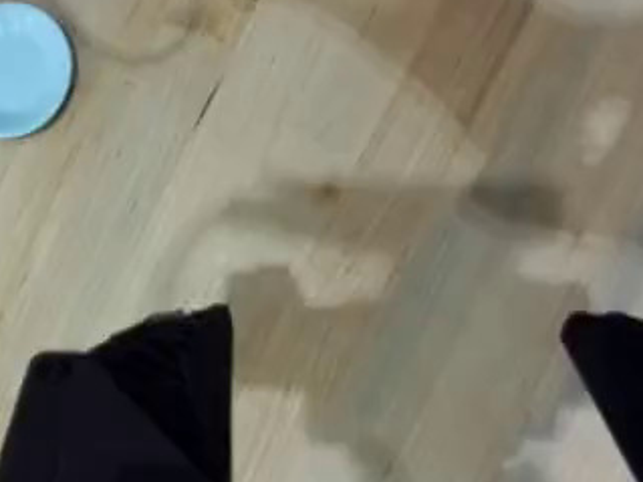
The depth at the light-blue plate located at (9,71) is 16.4 inches.
Measured point to point, the light-blue plate located at (9,71) and point (363,136) are 8.3 inches apart.
The distance between the lens and point (363,208) is 16.0 inches.
Measured point to point, point (63,154) and point (267,59) are 5.1 inches apart.
